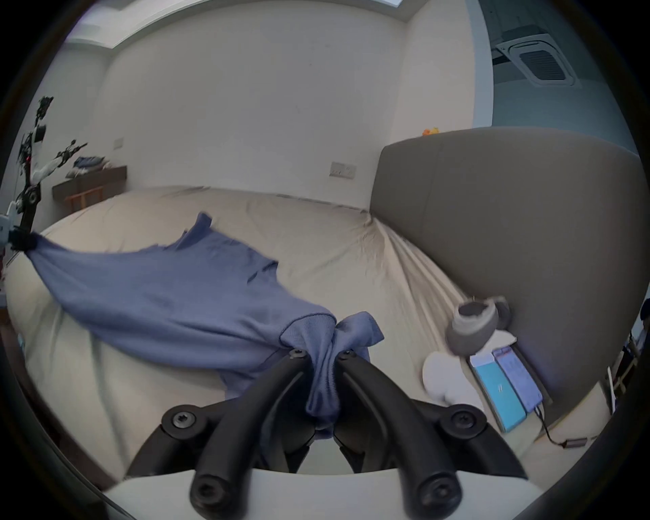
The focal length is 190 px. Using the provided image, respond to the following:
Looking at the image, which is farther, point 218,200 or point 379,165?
point 379,165

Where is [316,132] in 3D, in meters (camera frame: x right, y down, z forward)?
(-0.061, -0.879, 1.130)

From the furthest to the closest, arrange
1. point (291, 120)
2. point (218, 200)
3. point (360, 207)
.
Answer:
point (360, 207) → point (291, 120) → point (218, 200)

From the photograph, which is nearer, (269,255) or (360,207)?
(269,255)

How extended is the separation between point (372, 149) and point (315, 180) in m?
0.472

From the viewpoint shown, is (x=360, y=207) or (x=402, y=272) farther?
(x=360, y=207)

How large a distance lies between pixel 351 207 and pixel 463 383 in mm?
1289

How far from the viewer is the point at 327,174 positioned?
4.165 ft

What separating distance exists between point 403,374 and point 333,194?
1.283m

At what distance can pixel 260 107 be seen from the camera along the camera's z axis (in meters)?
1.007

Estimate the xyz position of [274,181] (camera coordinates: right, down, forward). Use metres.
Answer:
(-0.361, -0.561, 1.260)

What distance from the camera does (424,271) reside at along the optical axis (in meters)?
0.536

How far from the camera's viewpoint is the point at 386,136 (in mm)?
1158

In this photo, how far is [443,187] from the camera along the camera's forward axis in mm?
542

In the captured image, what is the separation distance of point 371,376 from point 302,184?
1364mm

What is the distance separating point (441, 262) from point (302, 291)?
0.465 meters

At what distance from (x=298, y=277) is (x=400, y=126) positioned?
48.52 inches

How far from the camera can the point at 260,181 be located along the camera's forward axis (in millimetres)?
1250

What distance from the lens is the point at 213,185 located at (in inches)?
48.01

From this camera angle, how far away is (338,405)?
0.254 ft

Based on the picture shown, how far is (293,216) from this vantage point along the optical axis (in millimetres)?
819

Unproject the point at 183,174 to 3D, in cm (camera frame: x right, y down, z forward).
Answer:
(-110.7, -67.3, 114.2)

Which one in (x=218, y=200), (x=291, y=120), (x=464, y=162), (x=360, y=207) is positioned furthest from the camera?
(x=360, y=207)
